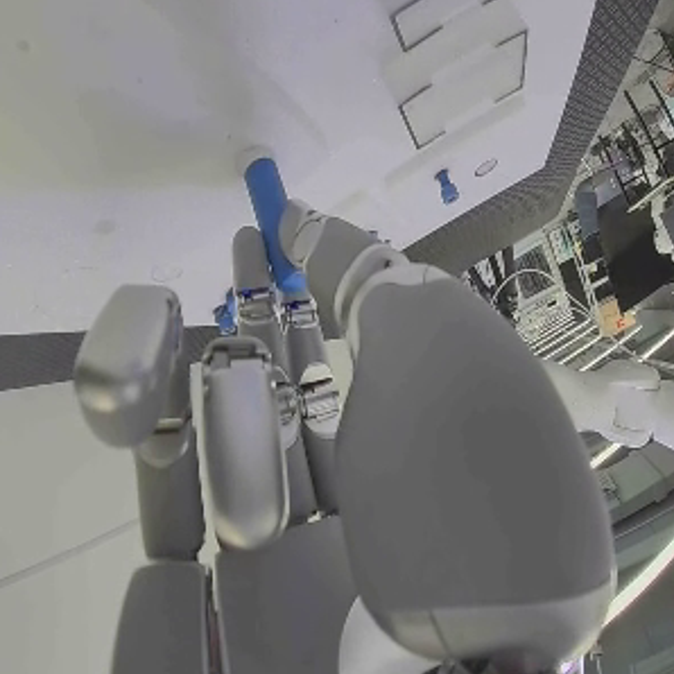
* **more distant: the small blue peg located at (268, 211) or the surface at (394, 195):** The surface at (394, 195)
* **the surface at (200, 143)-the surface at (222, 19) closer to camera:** The surface at (222, 19)
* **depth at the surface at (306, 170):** 6.4 in
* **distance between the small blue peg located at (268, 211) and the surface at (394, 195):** 5.1 in
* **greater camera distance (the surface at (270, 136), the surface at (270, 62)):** The surface at (270, 136)
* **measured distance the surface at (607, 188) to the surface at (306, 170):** 85.7 in
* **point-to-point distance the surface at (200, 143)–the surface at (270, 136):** 1.3 in
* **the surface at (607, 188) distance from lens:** 52.7 in
